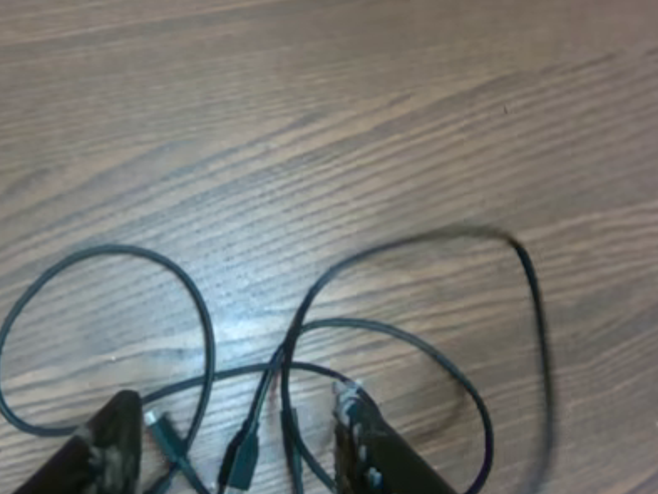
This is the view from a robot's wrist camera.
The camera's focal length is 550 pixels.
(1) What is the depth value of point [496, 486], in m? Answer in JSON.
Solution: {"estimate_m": 0.340}
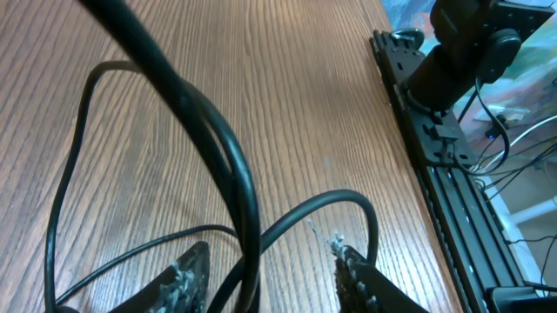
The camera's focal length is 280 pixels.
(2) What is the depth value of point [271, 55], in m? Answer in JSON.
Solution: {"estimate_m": 0.388}
